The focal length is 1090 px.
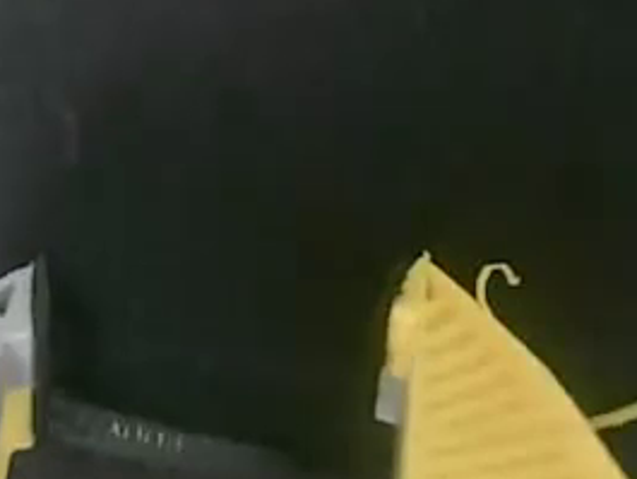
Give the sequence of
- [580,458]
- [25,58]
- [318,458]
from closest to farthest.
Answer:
[580,458] < [25,58] < [318,458]

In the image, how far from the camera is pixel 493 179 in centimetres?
13.9

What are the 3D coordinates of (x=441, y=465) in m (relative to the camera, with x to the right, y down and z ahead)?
(0.011, 0.020, 0.102)

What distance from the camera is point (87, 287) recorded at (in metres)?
0.14

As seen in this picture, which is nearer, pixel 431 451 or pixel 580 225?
pixel 431 451

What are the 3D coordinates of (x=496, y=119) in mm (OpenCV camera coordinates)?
(21, -15, 136)

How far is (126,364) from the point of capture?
14.0cm

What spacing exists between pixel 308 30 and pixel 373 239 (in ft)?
0.09

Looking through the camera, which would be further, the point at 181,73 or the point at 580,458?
the point at 181,73

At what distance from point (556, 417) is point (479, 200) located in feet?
0.12

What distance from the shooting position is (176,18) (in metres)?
0.13

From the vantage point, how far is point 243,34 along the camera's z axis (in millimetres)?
128

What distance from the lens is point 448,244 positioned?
0.14 metres

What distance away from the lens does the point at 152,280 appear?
13.7cm

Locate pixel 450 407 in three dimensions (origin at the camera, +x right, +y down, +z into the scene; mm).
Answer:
(12, 16, 110)

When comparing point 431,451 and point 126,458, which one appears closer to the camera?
point 431,451

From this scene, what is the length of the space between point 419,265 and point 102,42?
47 millimetres

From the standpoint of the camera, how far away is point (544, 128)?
0.451 feet

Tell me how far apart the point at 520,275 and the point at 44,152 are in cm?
6.2

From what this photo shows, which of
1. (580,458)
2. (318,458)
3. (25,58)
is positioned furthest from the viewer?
(318,458)

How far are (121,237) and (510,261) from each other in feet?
0.16

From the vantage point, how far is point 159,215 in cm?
13.4
